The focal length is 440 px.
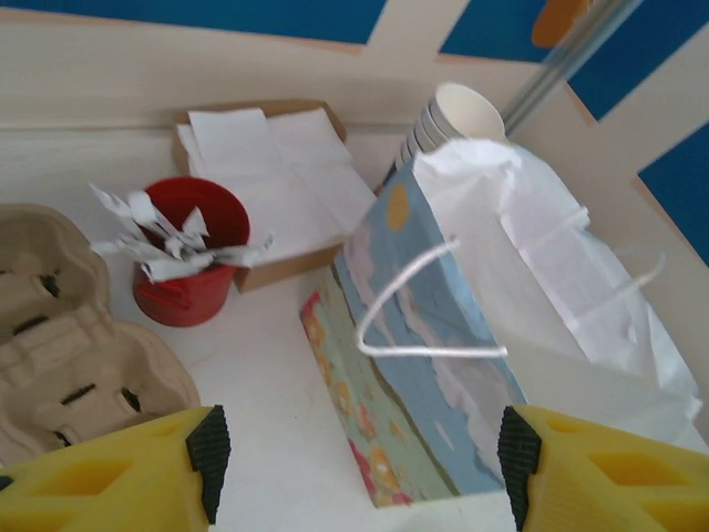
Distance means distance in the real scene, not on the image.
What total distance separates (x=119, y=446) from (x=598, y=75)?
864mm

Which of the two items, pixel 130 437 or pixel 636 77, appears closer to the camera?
pixel 130 437

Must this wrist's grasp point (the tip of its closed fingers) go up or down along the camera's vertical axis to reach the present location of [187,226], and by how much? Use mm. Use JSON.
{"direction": "up", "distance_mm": 57}

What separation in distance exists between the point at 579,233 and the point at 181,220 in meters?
0.33

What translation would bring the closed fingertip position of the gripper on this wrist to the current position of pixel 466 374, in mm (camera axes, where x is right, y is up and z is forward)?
(62, -27, 154)

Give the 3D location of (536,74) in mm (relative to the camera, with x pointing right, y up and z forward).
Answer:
(329, 345, 783)

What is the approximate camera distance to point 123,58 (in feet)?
1.49

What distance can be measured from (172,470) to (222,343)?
0.38 meters

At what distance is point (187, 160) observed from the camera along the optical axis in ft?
1.54

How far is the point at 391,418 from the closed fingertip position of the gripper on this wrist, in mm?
268

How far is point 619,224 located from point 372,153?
0.44 metres

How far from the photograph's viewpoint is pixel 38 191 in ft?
1.43

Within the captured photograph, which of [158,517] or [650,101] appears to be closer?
[158,517]

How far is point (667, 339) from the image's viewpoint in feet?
0.92

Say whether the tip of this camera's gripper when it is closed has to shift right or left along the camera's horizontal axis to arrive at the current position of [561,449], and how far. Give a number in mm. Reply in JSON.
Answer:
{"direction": "right", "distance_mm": 31}

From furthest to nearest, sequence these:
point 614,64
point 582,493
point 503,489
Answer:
point 614,64 → point 503,489 → point 582,493

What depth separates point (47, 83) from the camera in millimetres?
443

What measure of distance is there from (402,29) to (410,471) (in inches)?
20.69

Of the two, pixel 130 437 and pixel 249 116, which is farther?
pixel 249 116

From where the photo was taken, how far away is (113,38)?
0.43 meters

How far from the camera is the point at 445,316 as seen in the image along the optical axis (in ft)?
0.82

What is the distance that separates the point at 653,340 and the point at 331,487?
0.967 feet

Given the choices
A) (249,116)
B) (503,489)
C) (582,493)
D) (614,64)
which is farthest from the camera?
(614,64)

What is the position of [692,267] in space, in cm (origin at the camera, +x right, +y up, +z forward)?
(51.4, -0.4, 65.6)

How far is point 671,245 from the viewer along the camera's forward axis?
0.67 m

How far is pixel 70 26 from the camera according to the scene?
0.41 metres

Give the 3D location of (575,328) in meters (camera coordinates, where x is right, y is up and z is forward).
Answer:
(0.162, -0.046, 0.318)
